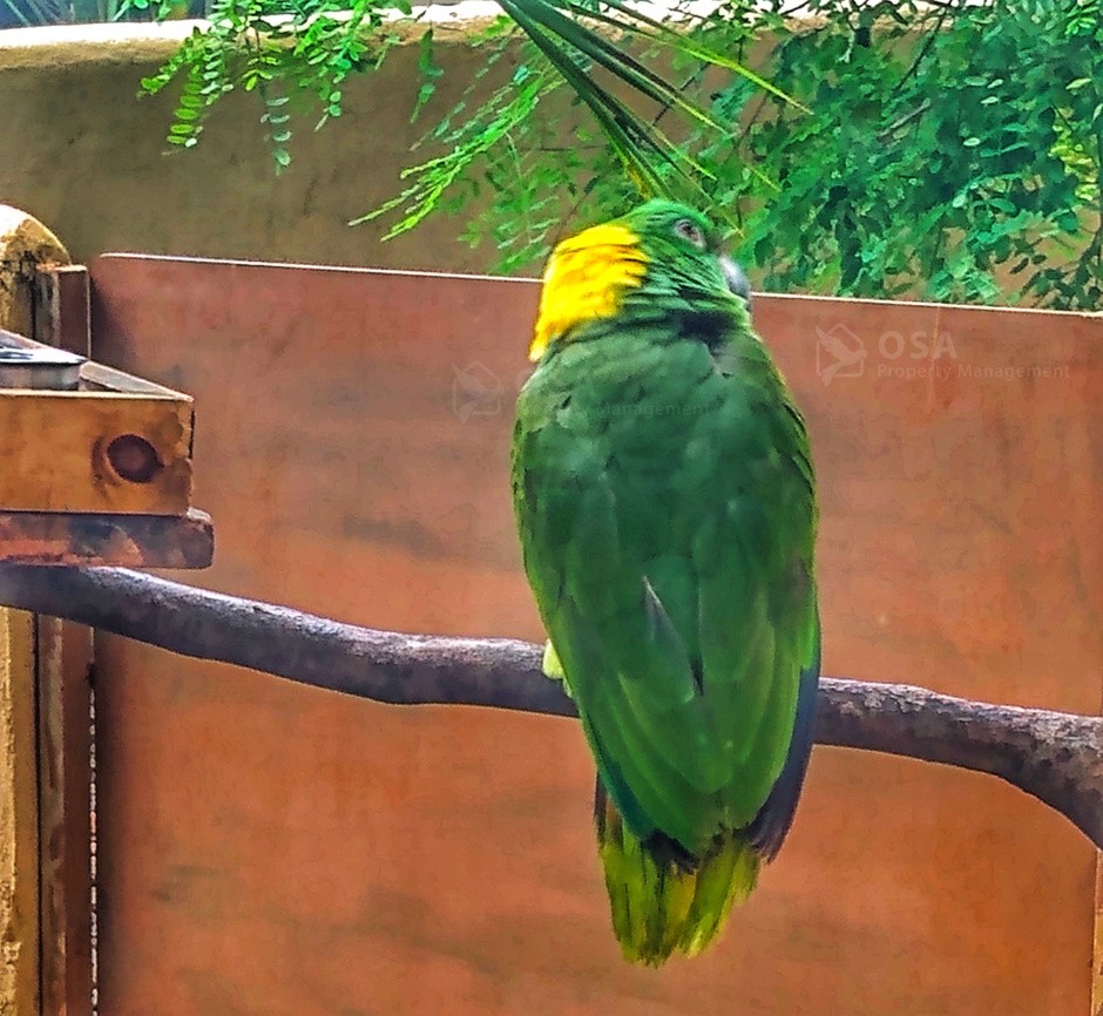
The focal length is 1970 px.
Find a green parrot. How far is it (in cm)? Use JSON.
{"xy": [670, 564], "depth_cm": 87.5}
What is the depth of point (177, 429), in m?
0.861
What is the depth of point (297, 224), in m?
1.061
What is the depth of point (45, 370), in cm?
87.7
